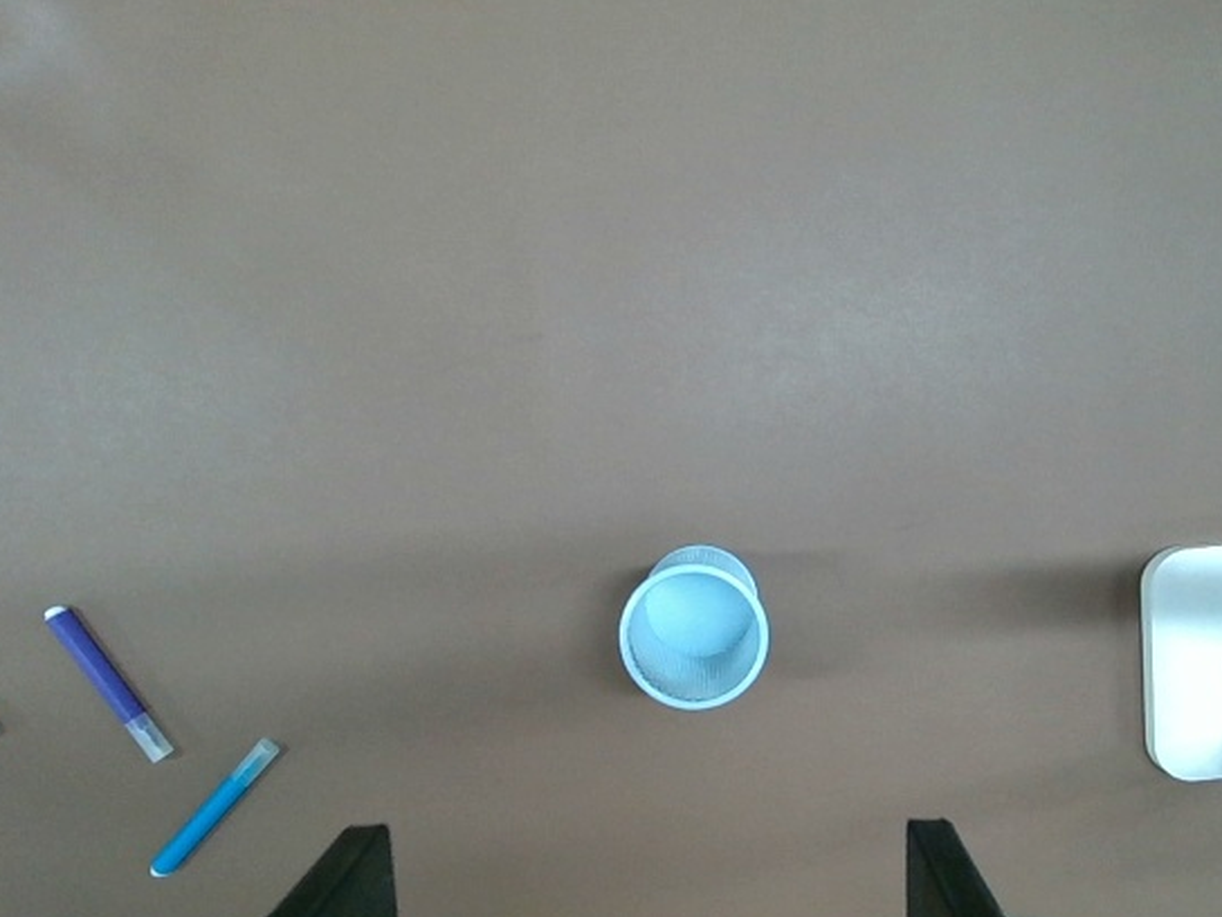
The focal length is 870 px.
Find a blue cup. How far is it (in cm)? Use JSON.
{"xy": [695, 628], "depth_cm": 60.2}
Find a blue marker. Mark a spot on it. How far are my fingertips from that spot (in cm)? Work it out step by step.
Where the fingertips would meet: at (651, 837), depth ~ 16.4 cm
Blue marker: at (219, 807), depth ~ 63.0 cm
Ahead = object depth - fingertip depth = 63.0 - 16.4 = 46.6 cm
Right of the fingertips ~ -34.7 cm
Down from the fingertips ~ 15.0 cm
Distance = sqrt(ahead**2 + right**2 + down**2) = sqrt(46.6**2 + (-34.7)**2 + 15.0**2) = 60.0 cm
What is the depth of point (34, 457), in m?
0.609
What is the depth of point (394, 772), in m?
0.633
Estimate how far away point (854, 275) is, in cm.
58.3
